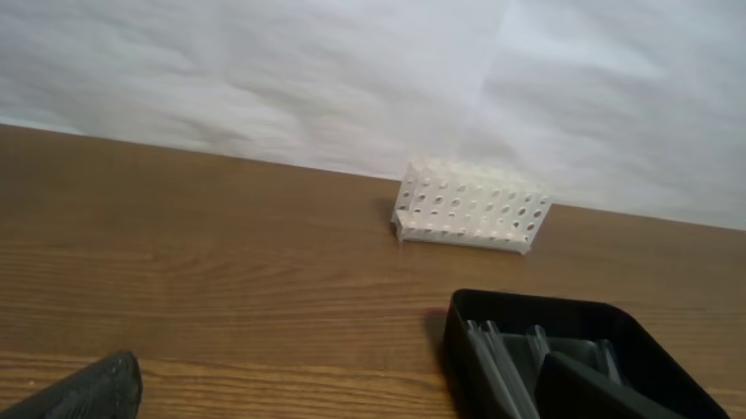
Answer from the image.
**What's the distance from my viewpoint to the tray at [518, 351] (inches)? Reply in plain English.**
14.2 inches.

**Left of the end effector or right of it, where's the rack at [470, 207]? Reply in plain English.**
I'm going with right.

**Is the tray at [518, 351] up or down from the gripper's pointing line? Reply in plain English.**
It's down in the gripper's frame.

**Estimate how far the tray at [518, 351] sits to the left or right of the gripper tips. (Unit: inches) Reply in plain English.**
I'd say 6.1 inches to the right.

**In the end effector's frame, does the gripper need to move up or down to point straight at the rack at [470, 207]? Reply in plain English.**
The gripper should go down.

